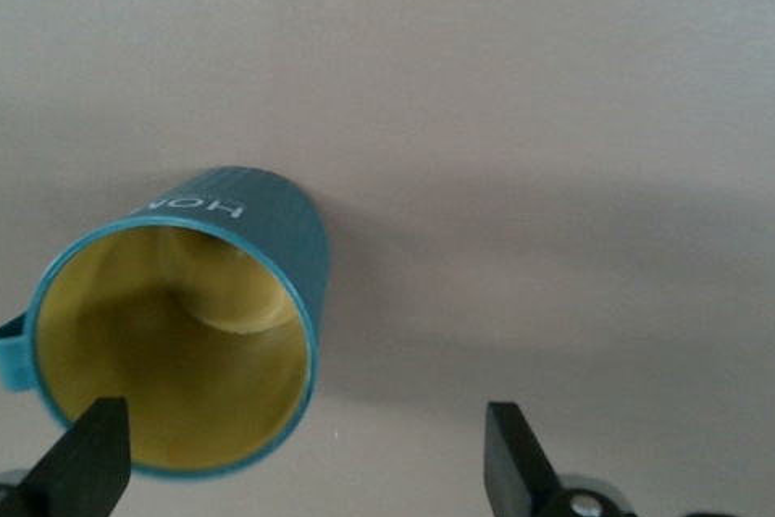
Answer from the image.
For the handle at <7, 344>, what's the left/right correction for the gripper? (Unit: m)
For the handle at <7, 344>: 0.096 m to the left.
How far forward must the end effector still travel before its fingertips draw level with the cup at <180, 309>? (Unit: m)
About 0.109 m along the axis.
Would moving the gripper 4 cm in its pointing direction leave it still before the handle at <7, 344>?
No
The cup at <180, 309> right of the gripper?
No
